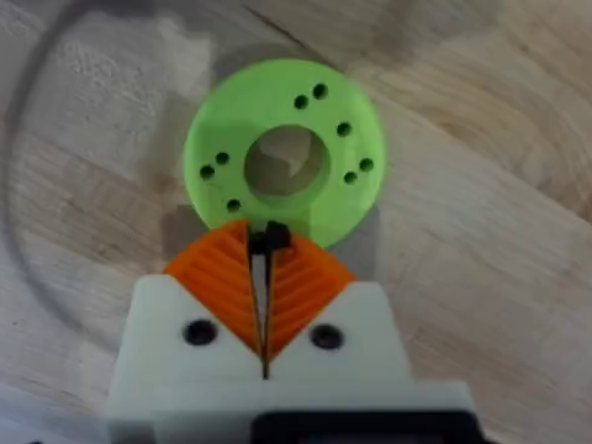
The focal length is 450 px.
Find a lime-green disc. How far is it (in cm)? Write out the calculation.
Position in the image: (283, 93)
Endpoints: (189, 132), (384, 165)
Apparent size = sqrt((384 - 189)^2 + (165 - 132)^2) = 198 px
Real size ≈ 8.4 cm
Depth = focal length * real size / apparent size = 450 * 8.4 / 198 = 19.1 cm
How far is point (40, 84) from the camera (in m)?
0.190
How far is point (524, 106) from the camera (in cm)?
21.2
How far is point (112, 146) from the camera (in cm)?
20.2
